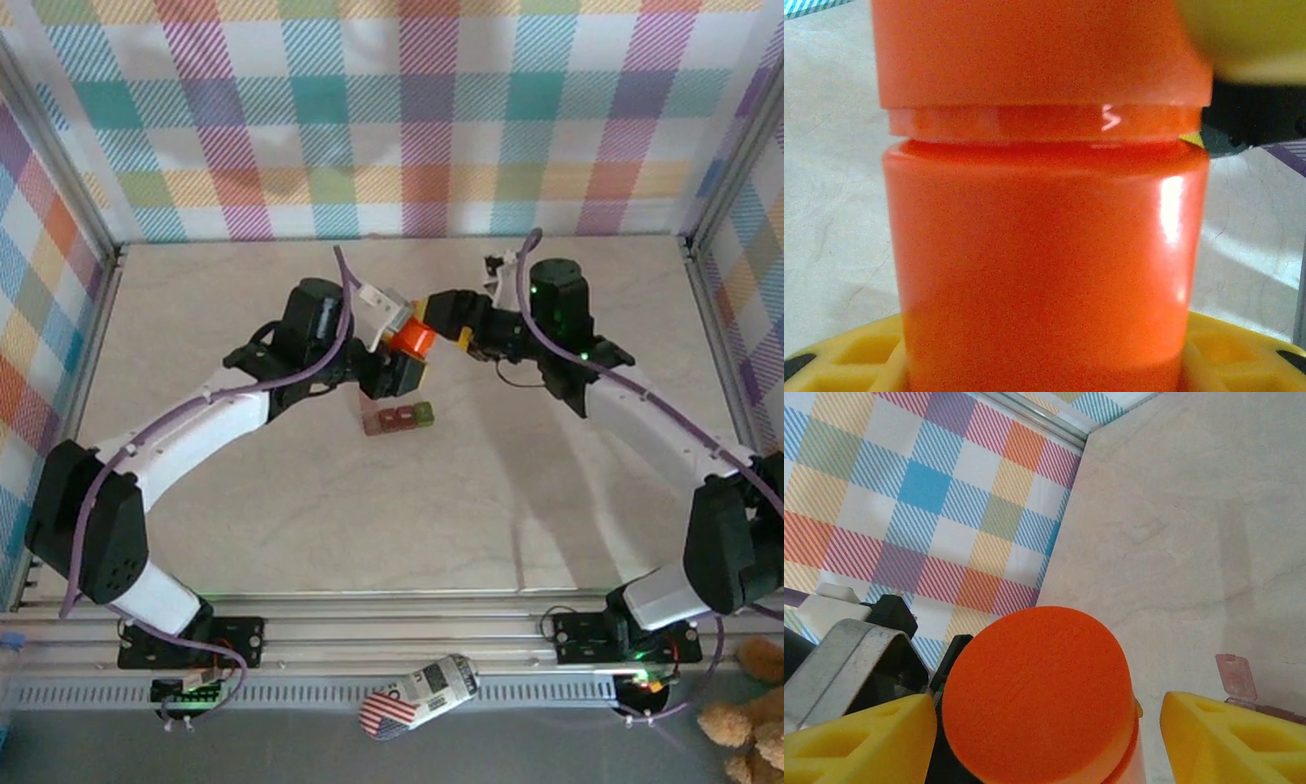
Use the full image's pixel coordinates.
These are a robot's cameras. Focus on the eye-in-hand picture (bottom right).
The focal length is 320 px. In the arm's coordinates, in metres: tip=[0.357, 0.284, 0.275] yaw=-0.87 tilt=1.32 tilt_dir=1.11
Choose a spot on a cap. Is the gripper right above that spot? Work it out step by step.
Cap: pixel (1037, 694)
Going straight down, the gripper lands at: (1046, 710)
Gap right in the image ≈ 0.014 m (measured parallel to the ground, though from here the point appears left of the landing spot)
Gap up in the image ≈ -0.002 m
Image right, in the arm's axes = (cos(yaw), sin(yaw)) = (cos(-0.87), sin(-0.87)) = (0.645, -0.764)
Image up, in the arm's axes = (-sin(yaw), cos(yaw)) = (0.764, 0.645)
Move = gap right × image right + gap up × image up = 0.014 × (0.645, -0.764) + (-0.002) × (0.764, 0.645) = (0.008, -0.012) m
Goal = tip + move = (0.357, 0.284) + (0.008, -0.012) = (0.365, 0.272) m
Distance to move = √(0.008² + (-0.012)²) = 0.014 m
Lined up (within 0.02 m)? 0.014 < 0.02, so yes
